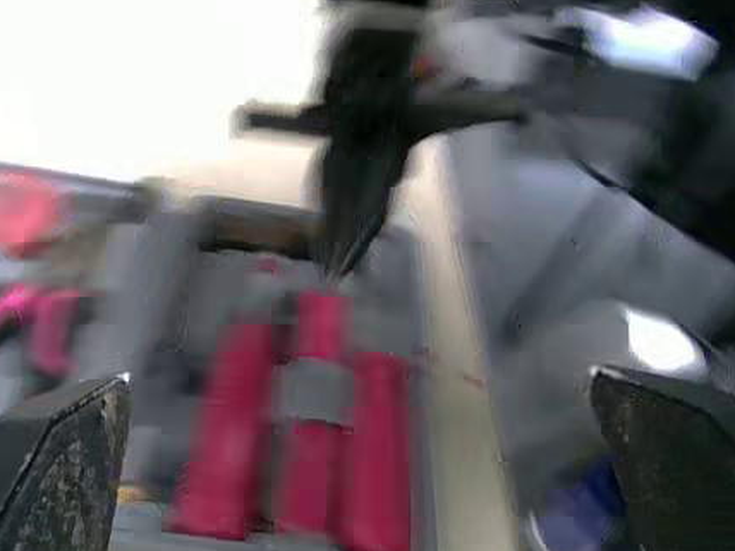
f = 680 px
1. Distance of the surface at (x=443, y=332) from the lens? Tell me briefly.
Somewhere near 31.8 cm.
2. Looking at this photo, is the surface at (x=145, y=306) farther from the camera than the surface at (x=48, y=455)?
yes
3. How far off is the surface at (x=251, y=256) from whoever took this picture? Tell me briefly.
The depth is 31.2 cm.
4. Need depth of the surface at (x=256, y=249) from the camera. Tell me briefly.
Maybe 31.5 cm.
5. I'd like the distance from the camera to the surface at (x=409, y=330). Tell me briefly.
About 29.3 cm from the camera.
6. Find the distance between the surface at (x=16, y=280) and the camera. Tell me briefly.
27.6 cm from the camera.
